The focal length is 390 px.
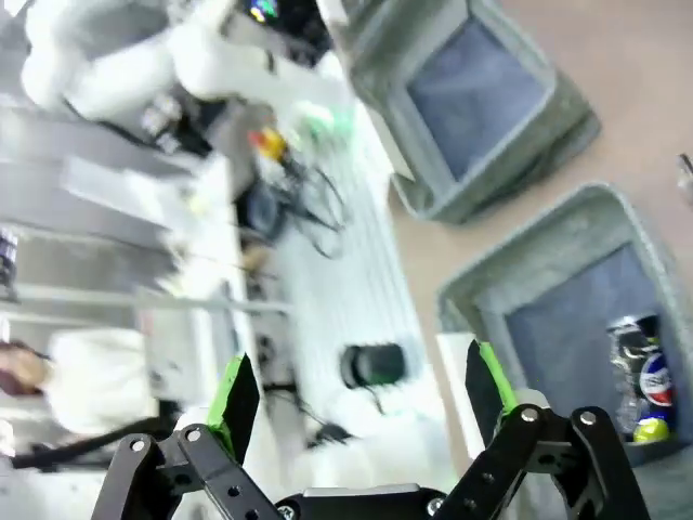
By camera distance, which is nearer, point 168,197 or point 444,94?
point 444,94

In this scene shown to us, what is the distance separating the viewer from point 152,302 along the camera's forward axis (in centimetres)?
96.2

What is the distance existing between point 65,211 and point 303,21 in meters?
2.417

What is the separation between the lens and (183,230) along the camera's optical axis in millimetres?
1137

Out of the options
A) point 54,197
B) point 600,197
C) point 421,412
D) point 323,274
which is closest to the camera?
point 600,197

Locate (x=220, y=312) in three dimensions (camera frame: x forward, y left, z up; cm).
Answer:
(102.9, 34.4, -11.9)

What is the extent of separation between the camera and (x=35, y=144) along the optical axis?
256.7 centimetres

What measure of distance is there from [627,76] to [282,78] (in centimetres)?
70.3

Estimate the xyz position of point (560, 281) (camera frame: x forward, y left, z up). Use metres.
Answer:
(0.361, -0.216, -0.013)

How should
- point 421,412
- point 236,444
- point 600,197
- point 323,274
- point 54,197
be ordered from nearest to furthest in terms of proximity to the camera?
point 236,444, point 600,197, point 421,412, point 323,274, point 54,197

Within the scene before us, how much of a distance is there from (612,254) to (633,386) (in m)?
0.129

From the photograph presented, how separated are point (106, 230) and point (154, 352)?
2.472 meters

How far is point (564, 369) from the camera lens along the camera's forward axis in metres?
0.349

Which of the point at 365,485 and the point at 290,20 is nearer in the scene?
the point at 365,485

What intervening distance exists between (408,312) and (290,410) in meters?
0.426

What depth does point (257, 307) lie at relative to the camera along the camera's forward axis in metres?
1.003

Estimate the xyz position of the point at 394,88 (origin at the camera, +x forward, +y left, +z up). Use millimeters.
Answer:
(556, -72, 274)

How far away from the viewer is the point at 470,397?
5.27 inches

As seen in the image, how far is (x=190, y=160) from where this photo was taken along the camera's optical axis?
270.5cm

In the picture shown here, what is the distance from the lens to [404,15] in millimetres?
462

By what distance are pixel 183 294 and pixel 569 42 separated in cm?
125.5

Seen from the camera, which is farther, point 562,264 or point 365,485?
point 365,485

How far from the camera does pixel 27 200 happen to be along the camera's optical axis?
244.6 centimetres
